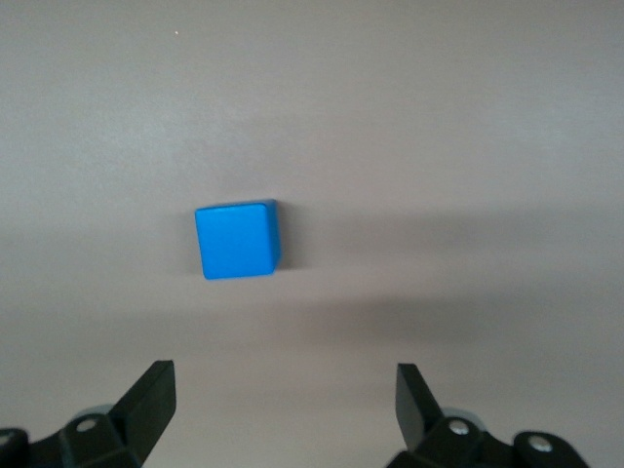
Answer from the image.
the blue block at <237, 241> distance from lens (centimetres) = 25
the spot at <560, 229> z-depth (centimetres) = 29
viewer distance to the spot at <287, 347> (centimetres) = 31
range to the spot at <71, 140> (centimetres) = 29
